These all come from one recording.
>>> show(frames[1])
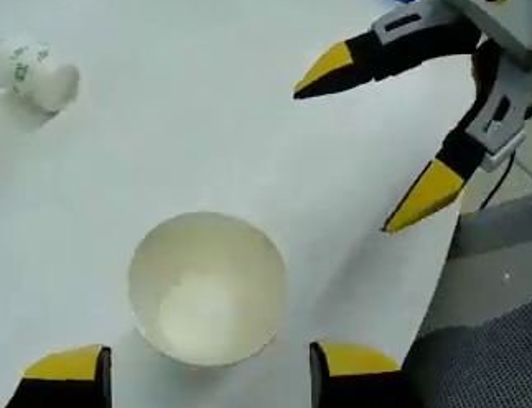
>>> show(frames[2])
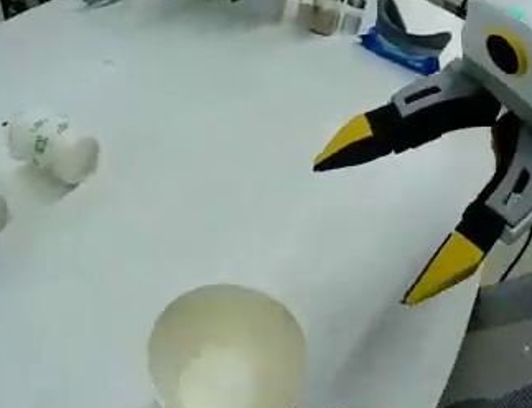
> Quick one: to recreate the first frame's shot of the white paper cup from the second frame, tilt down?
yes
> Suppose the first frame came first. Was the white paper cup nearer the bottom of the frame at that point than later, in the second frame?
no
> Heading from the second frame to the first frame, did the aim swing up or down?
down
